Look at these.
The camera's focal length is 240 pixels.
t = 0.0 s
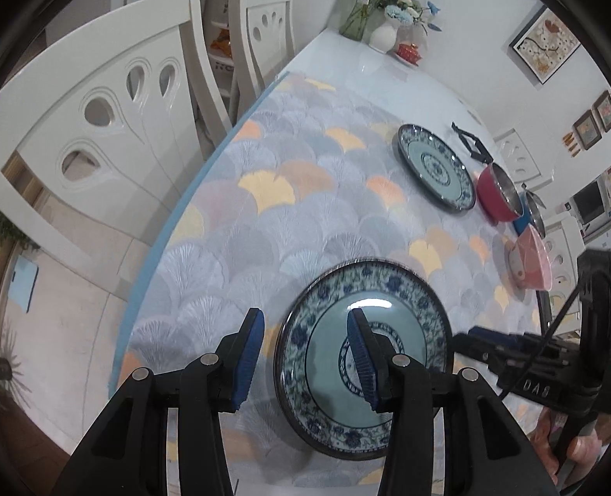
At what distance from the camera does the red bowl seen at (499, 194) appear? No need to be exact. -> 30 centimeters
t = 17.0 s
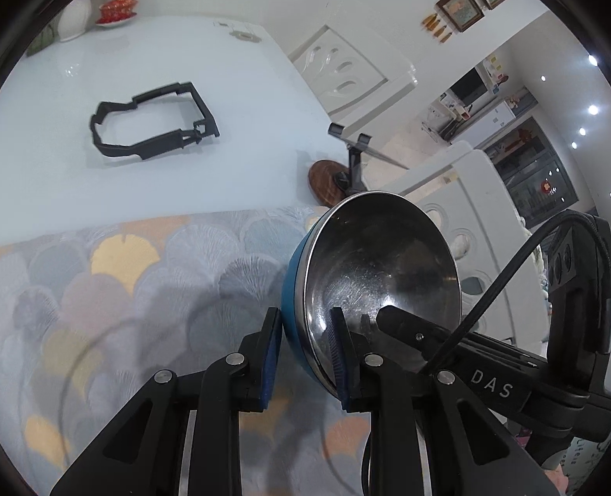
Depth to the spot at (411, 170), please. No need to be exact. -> 35 centimeters
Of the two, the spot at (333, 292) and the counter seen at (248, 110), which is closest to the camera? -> The spot at (333, 292)
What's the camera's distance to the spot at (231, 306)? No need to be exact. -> 17 centimeters
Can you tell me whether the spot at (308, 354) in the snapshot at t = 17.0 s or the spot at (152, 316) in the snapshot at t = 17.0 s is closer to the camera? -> The spot at (308, 354) in the snapshot at t = 17.0 s
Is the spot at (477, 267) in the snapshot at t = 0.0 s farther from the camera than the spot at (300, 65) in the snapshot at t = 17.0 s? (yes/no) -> No
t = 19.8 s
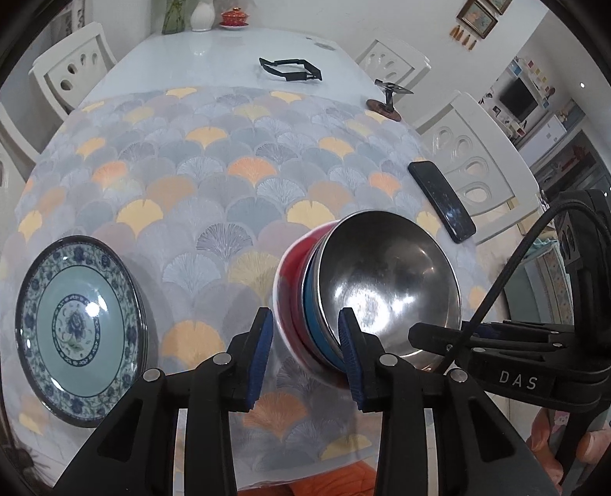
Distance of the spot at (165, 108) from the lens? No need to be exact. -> 28 centimeters
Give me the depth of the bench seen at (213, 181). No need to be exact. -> 25 centimeters
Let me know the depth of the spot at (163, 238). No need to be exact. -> 21 centimeters
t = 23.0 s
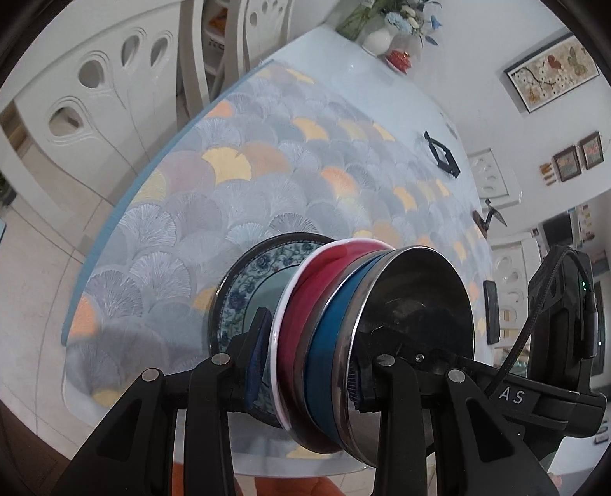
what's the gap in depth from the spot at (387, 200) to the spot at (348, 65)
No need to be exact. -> 16 centimeters
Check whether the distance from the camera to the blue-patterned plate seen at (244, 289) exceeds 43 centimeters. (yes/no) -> No
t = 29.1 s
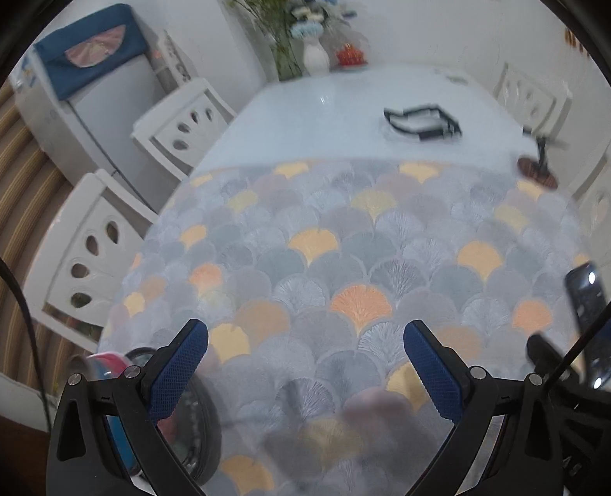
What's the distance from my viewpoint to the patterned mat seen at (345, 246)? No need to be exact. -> 26 centimeters
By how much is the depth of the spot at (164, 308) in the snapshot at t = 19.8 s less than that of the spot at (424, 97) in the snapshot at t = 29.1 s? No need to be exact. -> 27 centimeters
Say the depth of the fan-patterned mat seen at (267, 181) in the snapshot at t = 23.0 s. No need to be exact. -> 24 centimeters
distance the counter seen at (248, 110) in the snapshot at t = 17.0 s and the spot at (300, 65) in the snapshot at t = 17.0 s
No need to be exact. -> 36 centimeters
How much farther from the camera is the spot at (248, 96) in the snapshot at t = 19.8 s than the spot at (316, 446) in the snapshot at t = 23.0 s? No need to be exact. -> 25 centimeters
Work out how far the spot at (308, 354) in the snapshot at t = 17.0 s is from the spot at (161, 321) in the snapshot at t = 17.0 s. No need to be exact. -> 11 centimeters
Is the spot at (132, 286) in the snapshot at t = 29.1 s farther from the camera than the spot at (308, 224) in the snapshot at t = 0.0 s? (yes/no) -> Yes
